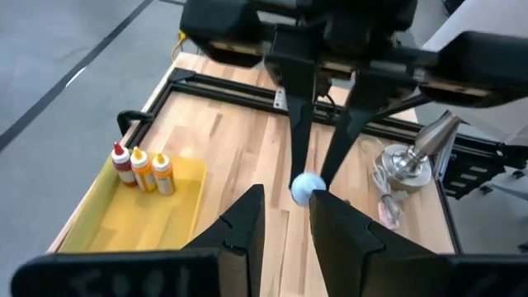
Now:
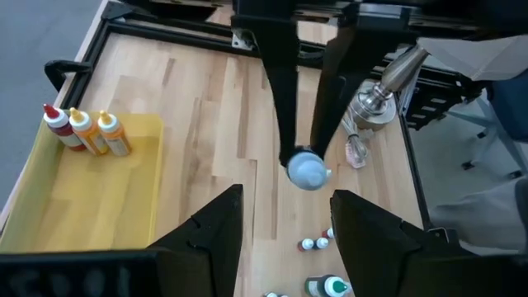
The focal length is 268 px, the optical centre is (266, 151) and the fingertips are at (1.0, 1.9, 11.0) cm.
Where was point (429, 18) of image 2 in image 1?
[433, 79]
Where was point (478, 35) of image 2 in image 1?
[489, 100]
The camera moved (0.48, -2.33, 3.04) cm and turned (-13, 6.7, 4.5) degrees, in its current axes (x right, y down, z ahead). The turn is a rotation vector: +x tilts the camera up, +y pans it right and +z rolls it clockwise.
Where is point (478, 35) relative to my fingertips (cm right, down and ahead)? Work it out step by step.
In image 1: (489, 100)
Lens distortion: small
With the camera's turn undone = (489, 100) rotated by (13, -6.7, -4.5) degrees = (448, 24)
Parallax in x = 448 - 478 = -30 px
Pixels from centre = 448 - 266 = 182 px
Depth = (focal length * move right - pixels from centre * move ahead) / parallax = (268 * 0.48 - 182 * 3.04) / (-30) = (128.64 - 553.28) / (-30) = -424.64 / (-30) = 14.2 cm
Right of the camera ≈ 11.4 cm
Down from the camera ≈ -6.2 cm
Offset = (right, down, depth) - fingertips = (11.4, -6.2, 14.2) - (1.0, 1.9, 11.0) = (10.4, -8.1, 3.2) cm
Would the fingertips close on that exact spot? no
